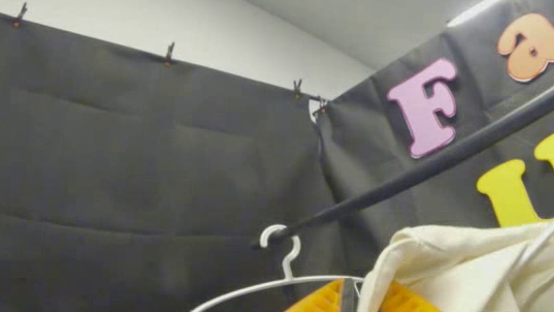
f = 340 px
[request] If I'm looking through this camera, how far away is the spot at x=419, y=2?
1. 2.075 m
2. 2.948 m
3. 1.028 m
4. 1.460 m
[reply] 1
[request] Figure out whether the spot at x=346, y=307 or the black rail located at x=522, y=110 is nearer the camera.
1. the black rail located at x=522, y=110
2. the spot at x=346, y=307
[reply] 2
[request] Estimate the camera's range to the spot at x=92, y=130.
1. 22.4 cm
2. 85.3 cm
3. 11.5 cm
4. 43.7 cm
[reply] 2
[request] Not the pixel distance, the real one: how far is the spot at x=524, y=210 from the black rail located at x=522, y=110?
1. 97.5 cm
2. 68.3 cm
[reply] 2
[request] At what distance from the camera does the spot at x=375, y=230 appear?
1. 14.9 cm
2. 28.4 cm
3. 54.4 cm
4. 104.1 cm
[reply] 4
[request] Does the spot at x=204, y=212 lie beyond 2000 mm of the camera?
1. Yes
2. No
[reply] 2
